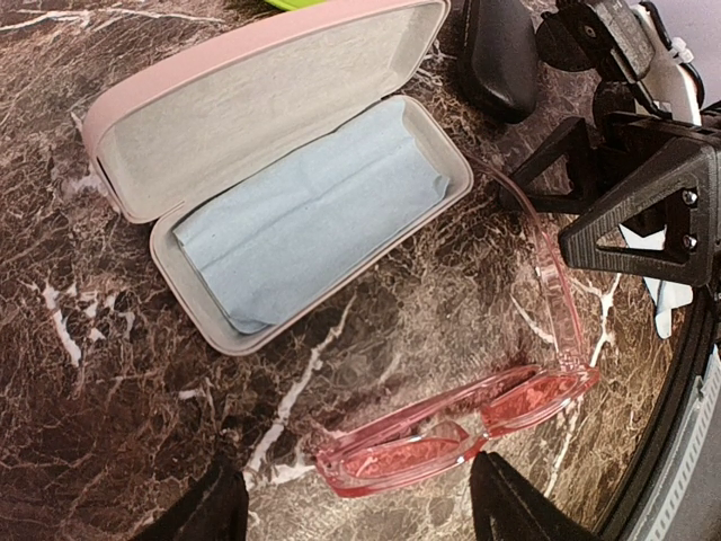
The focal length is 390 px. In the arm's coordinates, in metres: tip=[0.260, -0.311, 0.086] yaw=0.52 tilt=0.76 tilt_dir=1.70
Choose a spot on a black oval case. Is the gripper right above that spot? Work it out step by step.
Black oval case: at (496, 56)
Spot straight below the gripper: (302, 437)
Gap right in the image: about 0.115 m
Gap up in the image: about 0.222 m
Image right, in the arm's axes = (cos(yaw), sin(yaw)) = (cos(0.52), sin(0.52)) = (0.868, 0.497)
Image up, in the arm's axes = (-sin(yaw), cos(yaw)) = (-0.497, 0.868)
Move = gap right * image right + gap up * image up = 0.115 * (0.868, 0.497) + 0.222 * (-0.497, 0.868) = (-0.011, 0.250) m
New position = tip + move = (0.260, -0.311) + (-0.011, 0.250) = (0.249, -0.061) m
Length of the move = sqrt((-0.011)^2 + 0.250^2) = 0.250 m
Lined up (within 0.02 m)? 0.250 >= 0.02, so no
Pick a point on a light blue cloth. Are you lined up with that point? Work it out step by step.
Light blue cloth: at (304, 214)
Spot straight below the gripper: (302, 437)
Gap right in the image: about -0.001 m
Gap up in the image: about 0.101 m
Image right, in the arm's axes = (cos(yaw), sin(yaw)) = (cos(0.52), sin(0.52)) = (0.868, 0.497)
Image up, in the arm's axes = (-sin(yaw), cos(yaw)) = (-0.497, 0.868)
Move = gap right * image right + gap up * image up = -0.001 * (0.868, 0.497) + 0.101 * (-0.497, 0.868) = (-0.051, 0.087) m
New position = tip + move = (0.260, -0.311) + (-0.051, 0.087) = (0.209, -0.224) m
Length of the move = sqrt((-0.051)^2 + 0.087^2) = 0.101 m
Lined up (within 0.02 m)? 0.101 >= 0.02, so no
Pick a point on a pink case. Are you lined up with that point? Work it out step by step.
Pink case: at (158, 242)
Spot straight below the gripper: (302, 437)
Gap right in the image: about -0.065 m
Gap up in the image: about 0.079 m
Image right, in the arm's axes = (cos(yaw), sin(yaw)) = (cos(0.52), sin(0.52)) = (0.868, 0.497)
Image up, in the arm's axes = (-sin(yaw), cos(yaw)) = (-0.497, 0.868)
Move = gap right * image right + gap up * image up = -0.065 * (0.868, 0.497) + 0.079 * (-0.497, 0.868) = (-0.096, 0.036) m
New position = tip + move = (0.260, -0.311) + (-0.096, 0.036) = (0.164, -0.275) m
Length of the move = sqrt((-0.096)^2 + 0.036^2) = 0.103 m
Lined up (within 0.02 m)? 0.103 >= 0.02, so no
